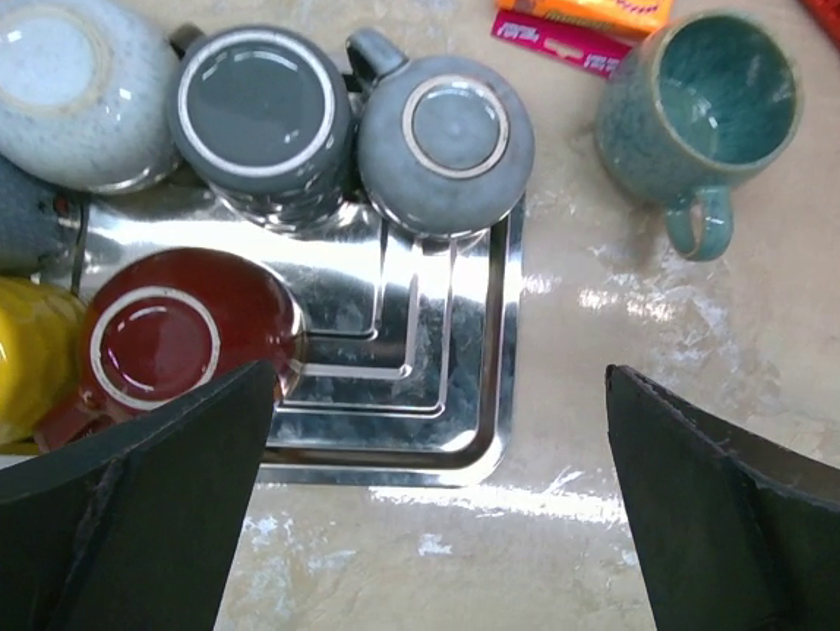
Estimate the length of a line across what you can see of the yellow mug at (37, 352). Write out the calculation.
True size: about 7.0 cm
Opposite edges: (37, 284), (37, 420)
Apparent size = 420 - 284 = 136 px
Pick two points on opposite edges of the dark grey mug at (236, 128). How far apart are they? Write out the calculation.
True size: about 8.2 cm
Opposite edges: (171, 128), (353, 128)
Apparent size = 353 - 171 = 182 px
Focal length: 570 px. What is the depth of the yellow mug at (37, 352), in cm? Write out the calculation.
Distance from the camera = focal length * true size / apparent size = 570 * 7.0 / 136 = 29.3 cm
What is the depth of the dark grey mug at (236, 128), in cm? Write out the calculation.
Distance from the camera = focal length * true size / apparent size = 570 * 8.2 / 182 = 25.7 cm
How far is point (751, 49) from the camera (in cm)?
33.0
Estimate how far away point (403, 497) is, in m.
0.349
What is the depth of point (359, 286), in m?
0.354
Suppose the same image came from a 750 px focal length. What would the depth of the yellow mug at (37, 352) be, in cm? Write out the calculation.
Distance from the camera = focal length * true size / apparent size = 750 * 7.0 / 136 = 38.6 cm
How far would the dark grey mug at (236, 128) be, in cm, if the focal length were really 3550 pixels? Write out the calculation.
Distance from the camera = focal length * true size / apparent size = 3550 * 8.2 / 182 = 159.9 cm
